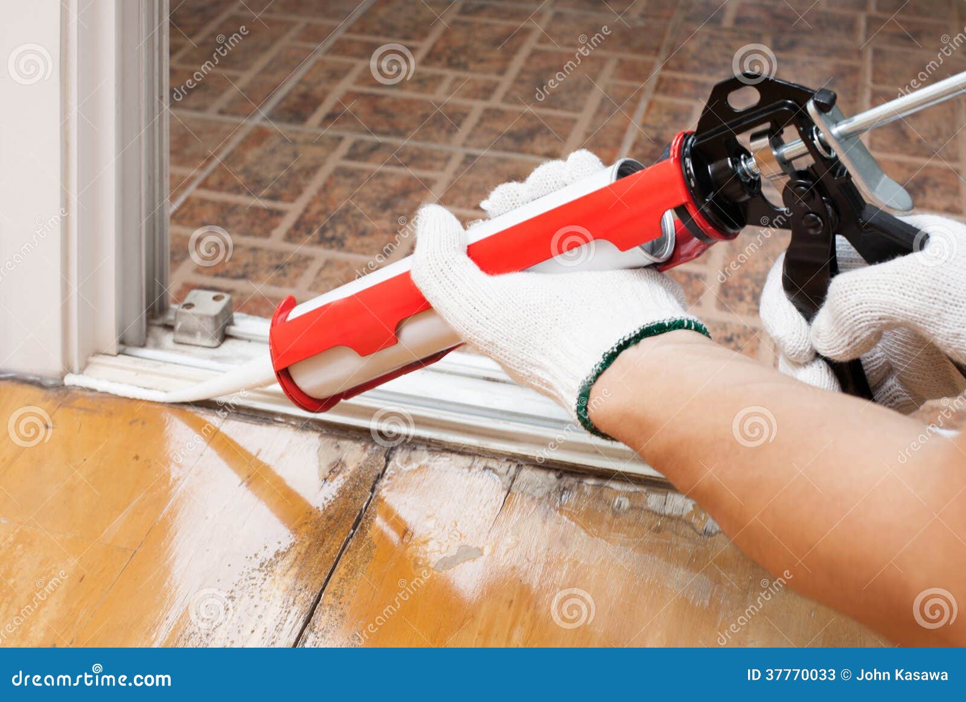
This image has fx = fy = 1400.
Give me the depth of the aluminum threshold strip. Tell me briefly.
It's about 79.8 centimeters away.

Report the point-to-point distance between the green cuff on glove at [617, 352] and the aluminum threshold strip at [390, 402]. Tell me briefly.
I get 21.9 centimeters.

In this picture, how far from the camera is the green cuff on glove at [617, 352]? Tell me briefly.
Depth: 61.2 centimeters.

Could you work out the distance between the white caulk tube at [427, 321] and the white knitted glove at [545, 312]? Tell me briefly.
Somewhere around 8.0 centimeters.

